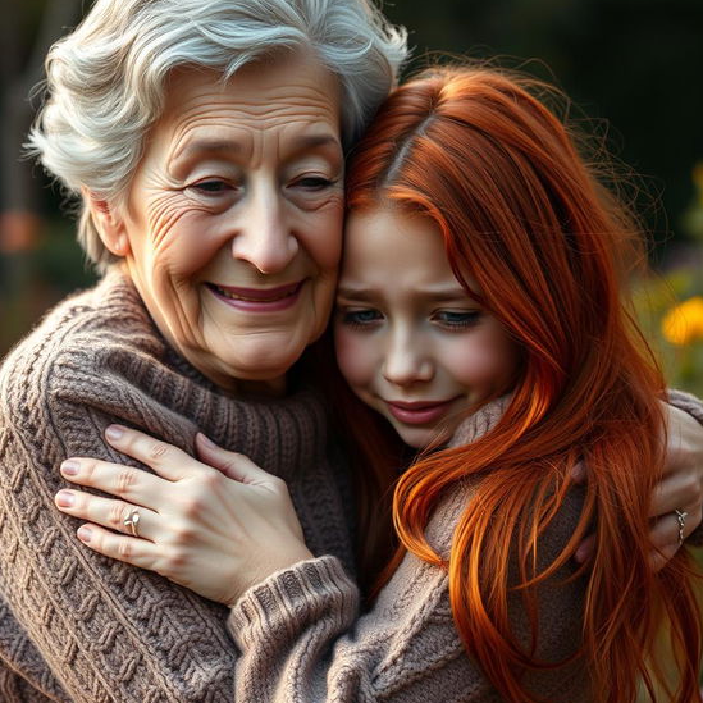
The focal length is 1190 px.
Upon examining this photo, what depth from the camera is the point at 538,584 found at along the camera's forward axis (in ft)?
7.61

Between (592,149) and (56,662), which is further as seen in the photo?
(592,149)

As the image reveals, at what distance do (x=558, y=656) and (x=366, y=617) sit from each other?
0.39 meters

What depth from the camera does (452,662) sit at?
2.28m

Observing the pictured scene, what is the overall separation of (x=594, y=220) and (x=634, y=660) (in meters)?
0.91

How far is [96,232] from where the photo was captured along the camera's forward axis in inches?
111

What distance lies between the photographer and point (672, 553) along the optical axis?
8.42ft

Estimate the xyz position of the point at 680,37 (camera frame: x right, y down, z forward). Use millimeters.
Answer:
(4126, -3934, 14979)

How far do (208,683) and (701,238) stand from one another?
3.24 m

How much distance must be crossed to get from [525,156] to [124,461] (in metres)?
1.03

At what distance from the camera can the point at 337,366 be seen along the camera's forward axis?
283 cm

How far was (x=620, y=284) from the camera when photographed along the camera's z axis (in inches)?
106

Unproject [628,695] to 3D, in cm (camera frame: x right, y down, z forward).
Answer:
(56, 70, 242)

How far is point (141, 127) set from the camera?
2.43 meters

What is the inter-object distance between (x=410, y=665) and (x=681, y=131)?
13.3 metres

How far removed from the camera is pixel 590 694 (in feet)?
8.25

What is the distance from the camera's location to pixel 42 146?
8.70 feet

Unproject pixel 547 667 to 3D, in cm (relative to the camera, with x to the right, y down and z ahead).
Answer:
(38, 62, 233)

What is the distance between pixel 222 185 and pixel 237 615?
858 millimetres

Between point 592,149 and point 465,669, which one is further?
point 592,149
